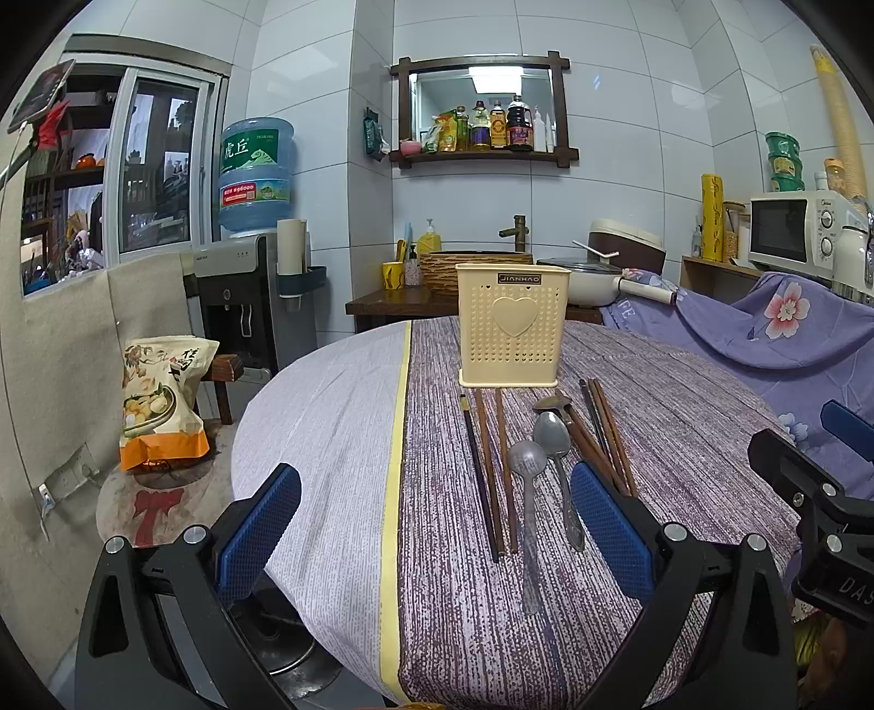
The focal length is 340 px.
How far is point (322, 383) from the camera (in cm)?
45.6
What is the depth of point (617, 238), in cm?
96.5
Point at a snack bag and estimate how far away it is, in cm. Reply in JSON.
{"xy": [162, 427], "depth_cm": 38.0}
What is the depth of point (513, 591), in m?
0.164
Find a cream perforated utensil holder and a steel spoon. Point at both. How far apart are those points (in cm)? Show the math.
Cream perforated utensil holder: pixel (511, 306), depth ≈ 39.3 cm
Steel spoon: pixel (529, 462), depth ≈ 26.9 cm
Offset in the image plane ≈ 15.4 cm
Depth offset = 39.3 − 26.9 = 12.4 cm
Distance = √(offset in the image plane² + depth offset²) = √(15.4² + 12.4²) = 19.8 cm
